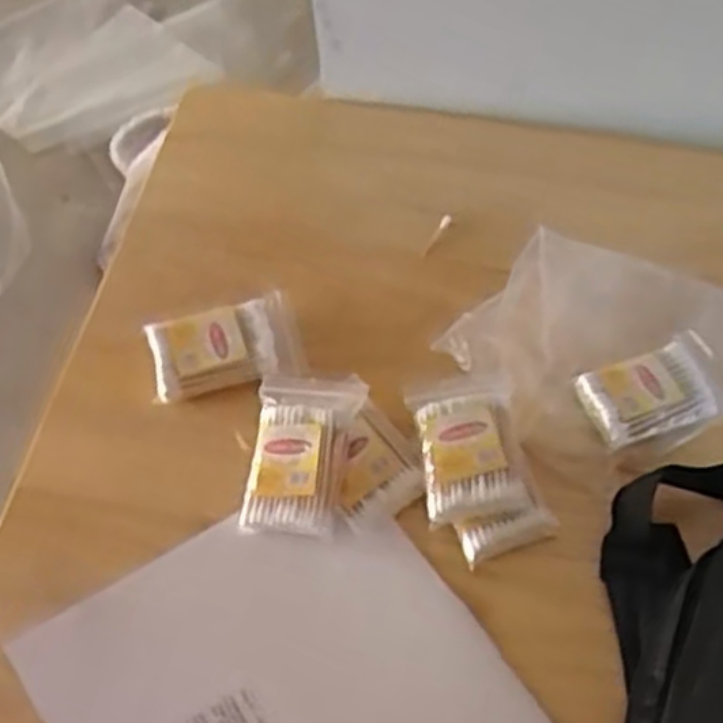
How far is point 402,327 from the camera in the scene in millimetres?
664

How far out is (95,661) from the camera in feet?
1.813

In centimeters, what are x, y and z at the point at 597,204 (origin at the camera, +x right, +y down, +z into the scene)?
(17.1, -11.1, 71.9)

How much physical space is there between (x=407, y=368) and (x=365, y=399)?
4.0 cm

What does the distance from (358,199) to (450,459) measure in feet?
0.858

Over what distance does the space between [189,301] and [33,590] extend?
215mm

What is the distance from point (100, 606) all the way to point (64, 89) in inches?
54.63

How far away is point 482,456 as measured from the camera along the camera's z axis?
55.9cm

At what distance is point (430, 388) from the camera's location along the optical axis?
0.614 m

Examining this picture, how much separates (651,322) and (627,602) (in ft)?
0.594

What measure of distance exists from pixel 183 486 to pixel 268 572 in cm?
8.2

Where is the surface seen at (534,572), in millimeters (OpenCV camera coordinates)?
(100, 122, 552)

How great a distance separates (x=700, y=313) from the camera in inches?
24.15

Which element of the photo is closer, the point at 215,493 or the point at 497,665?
the point at 497,665

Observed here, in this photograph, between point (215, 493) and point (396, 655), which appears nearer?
point (396, 655)

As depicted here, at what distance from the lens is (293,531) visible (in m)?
0.579

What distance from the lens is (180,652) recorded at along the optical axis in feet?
1.803

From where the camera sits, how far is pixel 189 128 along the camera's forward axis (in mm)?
821

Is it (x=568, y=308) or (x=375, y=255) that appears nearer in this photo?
(x=568, y=308)

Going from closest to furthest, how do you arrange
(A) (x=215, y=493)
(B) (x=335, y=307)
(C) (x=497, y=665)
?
(C) (x=497, y=665) → (A) (x=215, y=493) → (B) (x=335, y=307)

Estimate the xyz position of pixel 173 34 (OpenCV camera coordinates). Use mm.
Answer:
(-297, -526, 1818)

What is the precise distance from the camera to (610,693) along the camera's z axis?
501 mm

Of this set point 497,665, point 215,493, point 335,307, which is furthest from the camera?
point 335,307
